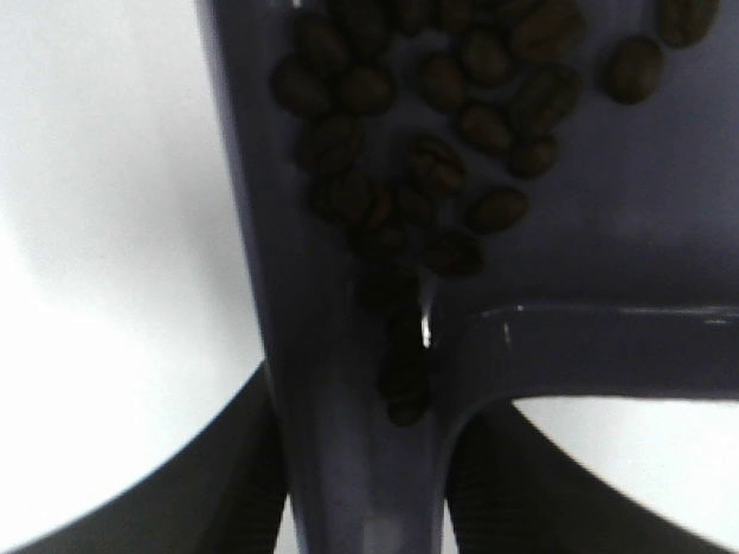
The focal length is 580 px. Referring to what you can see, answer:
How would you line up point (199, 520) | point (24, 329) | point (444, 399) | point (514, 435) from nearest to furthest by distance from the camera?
1. point (199, 520)
2. point (514, 435)
3. point (444, 399)
4. point (24, 329)

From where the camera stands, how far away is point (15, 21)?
4.35 inches

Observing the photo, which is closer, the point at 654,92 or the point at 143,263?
the point at 654,92

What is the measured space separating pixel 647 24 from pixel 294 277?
77 millimetres

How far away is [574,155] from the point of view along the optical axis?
0.107 meters

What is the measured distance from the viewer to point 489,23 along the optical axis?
0.096 metres

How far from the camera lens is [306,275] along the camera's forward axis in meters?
0.115

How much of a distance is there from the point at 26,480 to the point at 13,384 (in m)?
0.036

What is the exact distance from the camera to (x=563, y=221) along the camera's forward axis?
0.371 ft

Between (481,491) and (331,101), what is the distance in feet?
0.225

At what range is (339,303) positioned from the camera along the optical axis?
0.383 feet

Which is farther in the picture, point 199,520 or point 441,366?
point 441,366

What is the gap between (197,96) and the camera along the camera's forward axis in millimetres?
118

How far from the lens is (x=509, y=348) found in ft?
0.394

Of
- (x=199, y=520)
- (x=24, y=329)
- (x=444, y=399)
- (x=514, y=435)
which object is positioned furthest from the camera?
(x=24, y=329)

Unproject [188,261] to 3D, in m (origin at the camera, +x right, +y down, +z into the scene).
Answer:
(-0.043, -0.004, 0.139)

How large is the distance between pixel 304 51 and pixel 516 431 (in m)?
0.070

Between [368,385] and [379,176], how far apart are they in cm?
4.4

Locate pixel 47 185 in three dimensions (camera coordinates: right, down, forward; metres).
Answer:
(-0.071, -0.020, 0.129)

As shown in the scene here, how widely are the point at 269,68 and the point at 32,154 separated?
0.061 metres

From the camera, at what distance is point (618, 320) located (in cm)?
12.2

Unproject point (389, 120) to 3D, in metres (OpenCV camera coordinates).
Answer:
(0.004, -0.028, 0.104)

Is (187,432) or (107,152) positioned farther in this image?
(187,432)
